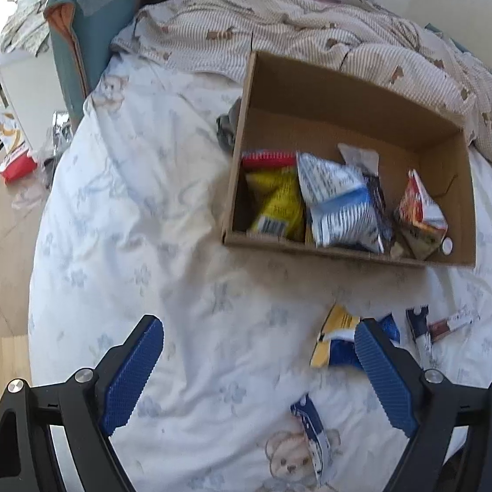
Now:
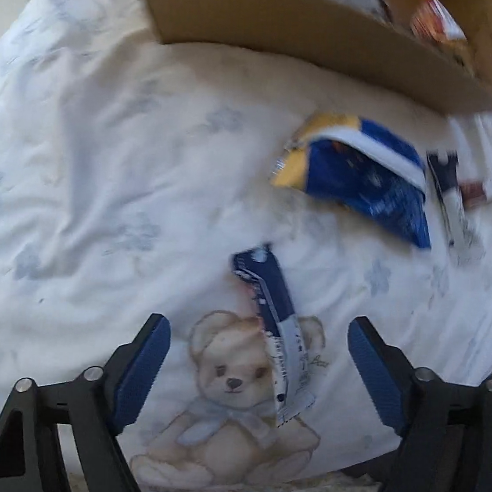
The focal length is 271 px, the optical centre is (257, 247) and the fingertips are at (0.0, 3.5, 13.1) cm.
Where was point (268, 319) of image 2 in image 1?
[311, 434]
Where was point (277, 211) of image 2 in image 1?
[311, 373]
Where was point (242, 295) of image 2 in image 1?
[295, 423]
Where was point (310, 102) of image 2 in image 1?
[329, 293]
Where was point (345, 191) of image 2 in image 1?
[350, 361]
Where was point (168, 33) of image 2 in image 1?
[230, 243]
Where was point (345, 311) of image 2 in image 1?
[351, 424]
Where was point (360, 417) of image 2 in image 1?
[365, 482]
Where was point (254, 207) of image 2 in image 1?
[298, 372]
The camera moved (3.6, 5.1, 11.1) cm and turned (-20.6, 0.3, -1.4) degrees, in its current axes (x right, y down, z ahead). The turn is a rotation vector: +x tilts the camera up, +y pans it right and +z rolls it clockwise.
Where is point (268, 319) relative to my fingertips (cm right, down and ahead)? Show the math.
In image 1: (311, 434)
Lens distortion: too large to triangulate
Depth by eye ≈ 12.1 cm
Right of the camera = (x - centre x) * depth / focal length = (268 - 257) * 12.1 / 271 = 0.5 cm
Down from the camera = (y - centre y) * depth / focal length = (319 - 247) * 12.1 / 271 = 3.2 cm
From the fingertips = (right, down, depth) - fingertips = (0.5, 3.2, 12.1) - (0.0, 3.5, 13.1) = (0.5, -0.3, -1.0) cm
Between the fingers? yes
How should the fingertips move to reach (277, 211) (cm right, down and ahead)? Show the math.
In image 1: (311, 373)
Lens distortion: too large to triangulate
Depth by eye ≈ 14.9 cm
Right of the camera = (x - centre x) * depth / focal length = (277 - 257) * 14.9 / 271 = 1.1 cm
Down from the camera = (y - centre y) * depth / focal length = (211 - 247) * 14.9 / 271 = -2.0 cm
From the fingertips = (right, down, depth) - fingertips = (1.1, -2.0, 14.9) - (0.0, 3.5, 13.1) = (1.1, -5.5, 1.8) cm
Between the fingers? no
